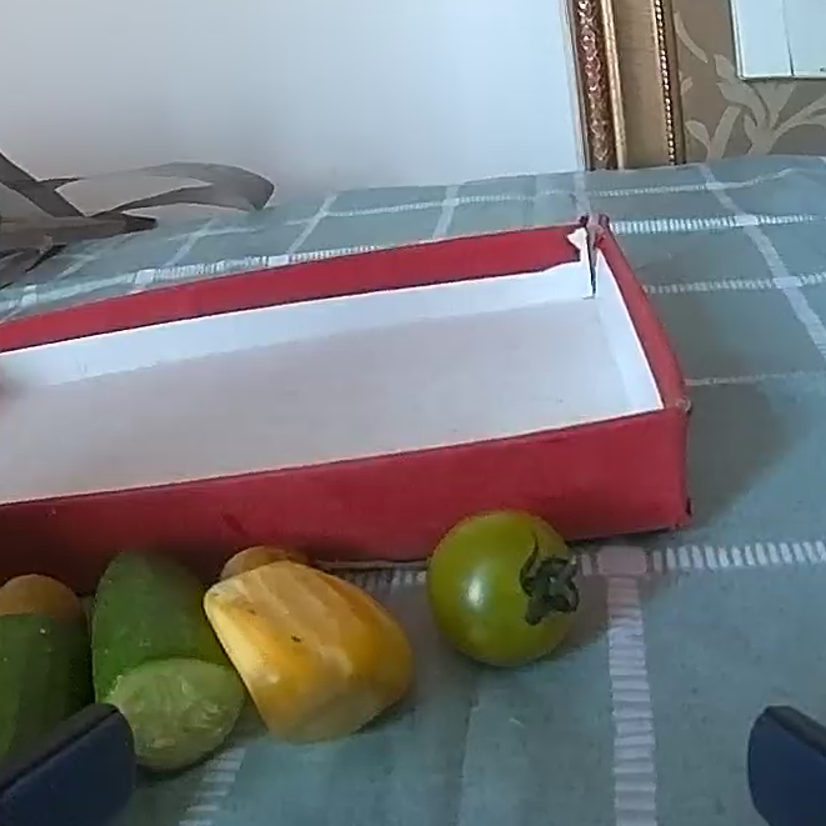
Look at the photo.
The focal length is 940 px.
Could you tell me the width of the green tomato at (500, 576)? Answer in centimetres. Somewhere near 3.3 centimetres.
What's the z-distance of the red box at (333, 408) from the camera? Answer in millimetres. It's 343 millimetres away.
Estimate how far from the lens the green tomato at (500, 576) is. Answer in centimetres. Its depth is about 20.1 centimetres.
